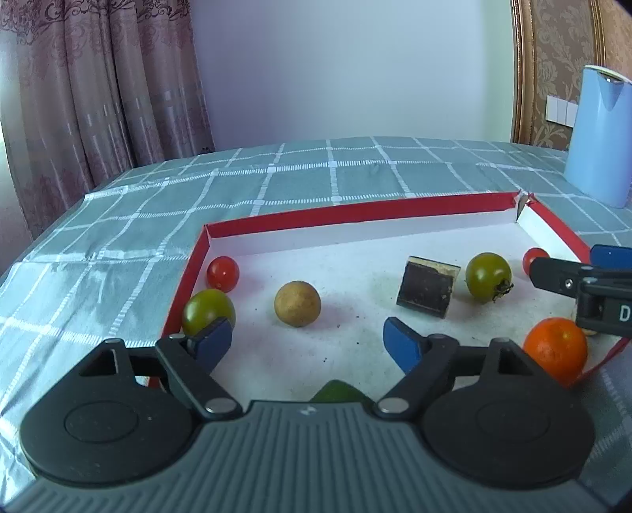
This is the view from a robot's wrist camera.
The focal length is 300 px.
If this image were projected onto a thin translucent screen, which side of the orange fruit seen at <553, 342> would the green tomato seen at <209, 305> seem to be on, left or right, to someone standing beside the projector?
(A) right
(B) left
B
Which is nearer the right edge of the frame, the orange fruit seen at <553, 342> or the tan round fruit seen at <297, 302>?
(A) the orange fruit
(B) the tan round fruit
A
